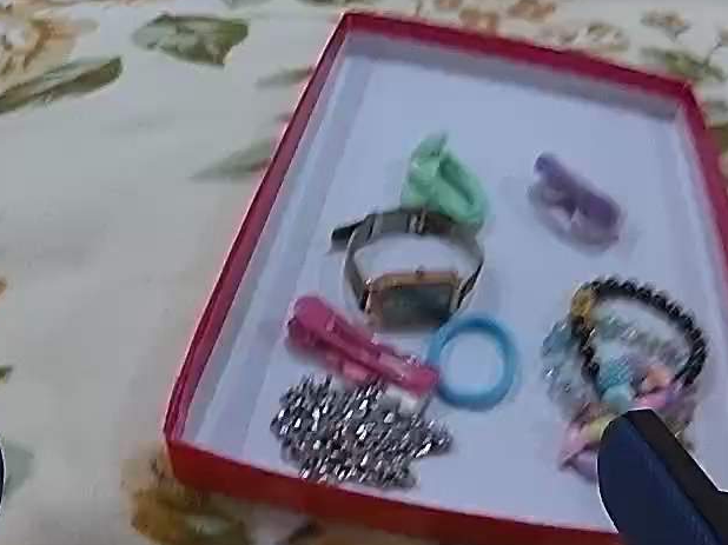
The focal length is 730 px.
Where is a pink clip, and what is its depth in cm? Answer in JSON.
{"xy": [318, 331], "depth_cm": 25.8}
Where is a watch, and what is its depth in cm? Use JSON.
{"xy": [403, 299], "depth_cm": 27.1}
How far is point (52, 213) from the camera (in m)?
0.345
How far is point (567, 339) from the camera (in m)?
0.270
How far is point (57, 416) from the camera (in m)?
0.262
